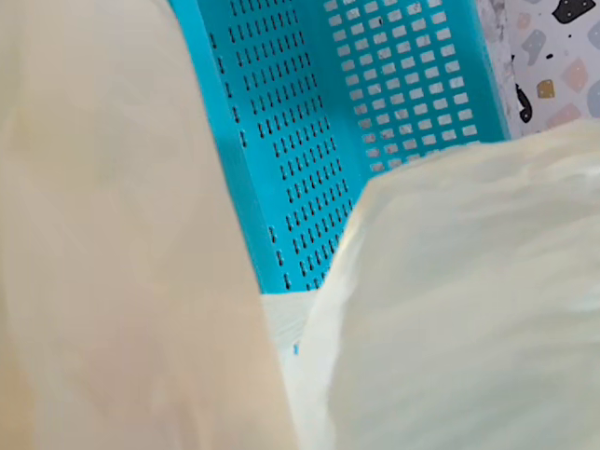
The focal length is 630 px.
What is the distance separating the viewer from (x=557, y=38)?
2.585ft

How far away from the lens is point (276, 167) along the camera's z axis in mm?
417

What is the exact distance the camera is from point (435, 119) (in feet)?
1.474

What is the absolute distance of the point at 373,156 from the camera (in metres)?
0.478

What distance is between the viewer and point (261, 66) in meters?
0.411

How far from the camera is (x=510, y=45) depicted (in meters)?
0.820

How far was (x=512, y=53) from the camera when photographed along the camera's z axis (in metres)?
0.819
